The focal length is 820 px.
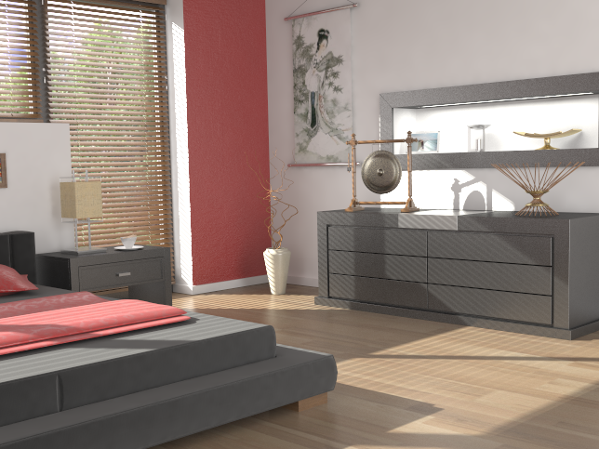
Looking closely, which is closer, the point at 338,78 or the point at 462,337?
the point at 462,337

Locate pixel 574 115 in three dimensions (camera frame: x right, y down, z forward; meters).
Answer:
(1.62, -0.64, 4.96)

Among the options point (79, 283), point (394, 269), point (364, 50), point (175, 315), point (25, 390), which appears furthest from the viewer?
point (364, 50)

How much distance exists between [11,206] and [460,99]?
9.16 ft

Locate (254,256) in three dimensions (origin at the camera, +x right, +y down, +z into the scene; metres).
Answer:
(-0.35, 0.24, 6.32)

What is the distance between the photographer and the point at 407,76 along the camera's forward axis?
545cm

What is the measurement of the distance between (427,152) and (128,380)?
3.34m

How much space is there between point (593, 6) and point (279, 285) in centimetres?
266

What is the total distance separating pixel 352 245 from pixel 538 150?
4.02 ft

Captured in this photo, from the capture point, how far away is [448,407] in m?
3.07

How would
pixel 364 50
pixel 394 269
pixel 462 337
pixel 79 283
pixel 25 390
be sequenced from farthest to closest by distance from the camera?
pixel 364 50 → pixel 394 269 → pixel 79 283 → pixel 462 337 → pixel 25 390

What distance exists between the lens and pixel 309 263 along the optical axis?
6.18 metres

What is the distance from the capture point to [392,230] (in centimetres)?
492

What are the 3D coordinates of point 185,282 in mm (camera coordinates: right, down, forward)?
(-827, 418, 5944)

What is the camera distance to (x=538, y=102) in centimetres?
511

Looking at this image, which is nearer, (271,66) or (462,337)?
(462,337)

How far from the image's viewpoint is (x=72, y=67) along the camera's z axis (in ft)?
17.5

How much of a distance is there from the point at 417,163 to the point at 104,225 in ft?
7.00

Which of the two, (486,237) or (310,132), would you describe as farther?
(310,132)

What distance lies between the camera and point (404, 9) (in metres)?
5.44

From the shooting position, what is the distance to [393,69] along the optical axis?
218 inches

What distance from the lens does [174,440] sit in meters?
2.75

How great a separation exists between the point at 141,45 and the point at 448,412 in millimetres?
3772
